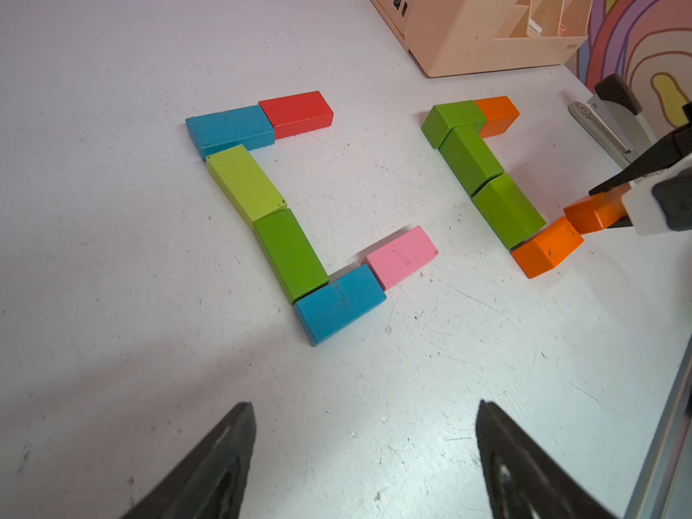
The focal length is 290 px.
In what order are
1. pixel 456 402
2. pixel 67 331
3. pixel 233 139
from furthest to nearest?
pixel 233 139
pixel 456 402
pixel 67 331

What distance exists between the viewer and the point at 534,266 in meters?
0.26

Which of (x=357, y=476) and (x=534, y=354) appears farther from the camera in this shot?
(x=534, y=354)

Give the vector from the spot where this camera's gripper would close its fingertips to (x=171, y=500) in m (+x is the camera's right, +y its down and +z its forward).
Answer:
(-0.041, -0.003, -0.034)

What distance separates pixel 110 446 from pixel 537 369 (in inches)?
11.40

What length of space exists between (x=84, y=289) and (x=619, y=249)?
50.0 cm

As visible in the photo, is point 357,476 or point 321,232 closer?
point 357,476

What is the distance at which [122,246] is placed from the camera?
0.641 feet

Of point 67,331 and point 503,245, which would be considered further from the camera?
point 503,245

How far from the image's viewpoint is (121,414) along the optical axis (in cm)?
16.2

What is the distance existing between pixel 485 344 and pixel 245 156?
0.24 meters

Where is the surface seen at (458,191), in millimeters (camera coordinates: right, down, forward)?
(117, -66, 293)

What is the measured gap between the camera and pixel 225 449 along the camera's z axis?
0.08 metres

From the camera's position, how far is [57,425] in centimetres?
15.5

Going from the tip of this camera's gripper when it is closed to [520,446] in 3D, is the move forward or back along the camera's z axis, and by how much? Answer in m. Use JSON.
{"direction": "back", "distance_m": 0.025}

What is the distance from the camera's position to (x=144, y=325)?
181mm

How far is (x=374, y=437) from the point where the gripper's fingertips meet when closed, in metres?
0.11

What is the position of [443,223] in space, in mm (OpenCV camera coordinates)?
(94, -32, 270)

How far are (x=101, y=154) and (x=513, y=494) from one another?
0.29m

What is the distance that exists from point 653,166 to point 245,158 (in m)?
0.34

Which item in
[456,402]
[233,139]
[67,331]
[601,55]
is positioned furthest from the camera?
[601,55]

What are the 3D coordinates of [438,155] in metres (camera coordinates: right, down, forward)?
(0.101, -0.106, 0.306)

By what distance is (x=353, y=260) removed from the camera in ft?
0.76

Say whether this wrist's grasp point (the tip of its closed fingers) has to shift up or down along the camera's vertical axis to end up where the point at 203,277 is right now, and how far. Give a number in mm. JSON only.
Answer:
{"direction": "up", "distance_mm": 38}

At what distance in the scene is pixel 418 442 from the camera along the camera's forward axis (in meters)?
0.19

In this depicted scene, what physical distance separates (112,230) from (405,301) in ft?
0.68

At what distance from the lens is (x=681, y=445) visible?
23.9cm
